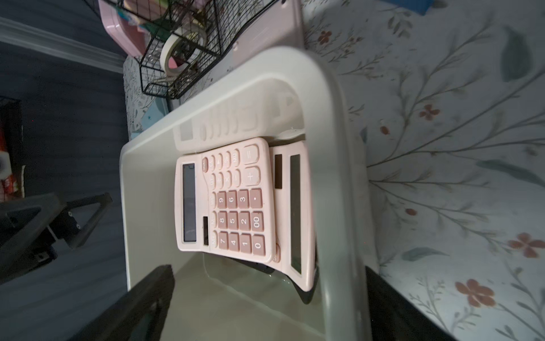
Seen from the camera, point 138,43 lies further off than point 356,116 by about 14.8 centimeters.
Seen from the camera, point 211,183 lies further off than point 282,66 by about 12.8 centimeters.
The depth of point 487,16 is 13.4 centimeters.
